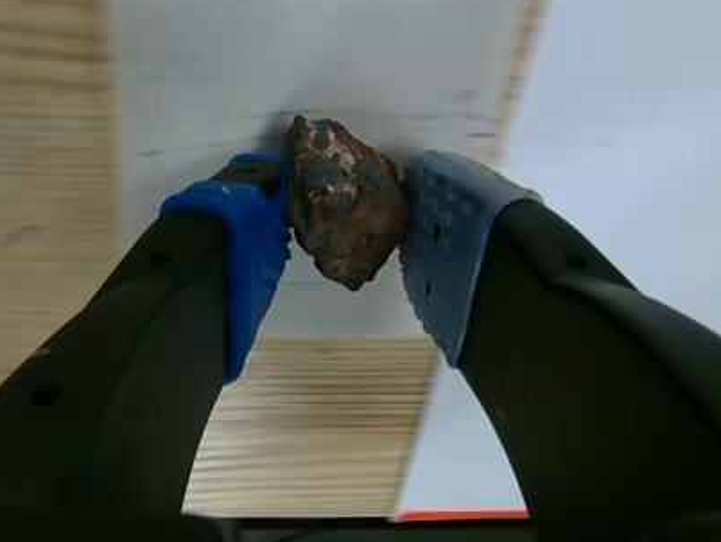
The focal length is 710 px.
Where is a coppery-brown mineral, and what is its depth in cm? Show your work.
Position in the image: (343, 209)
Edges: (289, 202), (406, 202)
Size in pixels = 406 - 289 = 117 px
Actual size: about 2.1 cm
Depth = focal length * actual size / size in pixels = 710 * 2.1 / 117 = 12.7 cm
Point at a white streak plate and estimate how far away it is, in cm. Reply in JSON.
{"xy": [298, 15], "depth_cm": 10.0}
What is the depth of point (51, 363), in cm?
8.1
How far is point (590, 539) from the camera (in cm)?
8.9
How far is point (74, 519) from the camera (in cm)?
5.1
